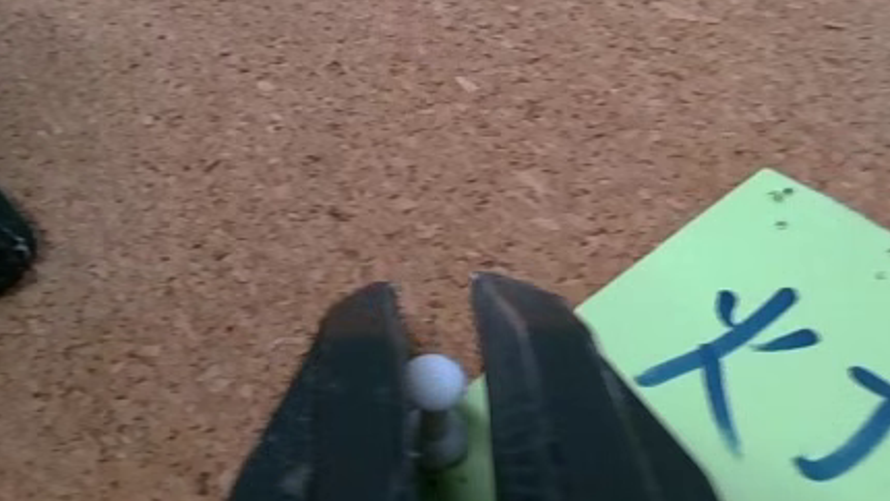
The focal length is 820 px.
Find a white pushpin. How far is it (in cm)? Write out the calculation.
Pixel: (435, 377)
Edges: (436, 355), (436, 470)
Apparent size = 470 − 355 = 115 px
Real size ≈ 1.3 cm
Distance = focal length × real size / apparent size = 820 × 1.3 / 115 = 9.3 cm
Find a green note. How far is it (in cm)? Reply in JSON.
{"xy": [872, 464], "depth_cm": 9.0}
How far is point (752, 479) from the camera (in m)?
0.091
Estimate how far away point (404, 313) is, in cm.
10.8
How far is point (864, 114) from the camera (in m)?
0.125
